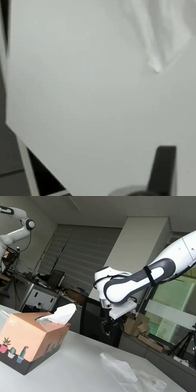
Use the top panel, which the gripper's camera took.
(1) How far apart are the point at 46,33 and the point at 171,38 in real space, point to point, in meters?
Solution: About 0.26 meters apart.
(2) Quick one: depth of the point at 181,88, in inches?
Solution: The point at 181,88 sits about 16 inches away.
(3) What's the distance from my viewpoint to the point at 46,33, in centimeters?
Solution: It's 62 centimeters away.
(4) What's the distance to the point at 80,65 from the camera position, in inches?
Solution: Roughly 22 inches.
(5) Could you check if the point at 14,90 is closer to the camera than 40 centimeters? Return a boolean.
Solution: false
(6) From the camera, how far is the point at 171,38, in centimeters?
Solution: Estimated at 40 centimeters.
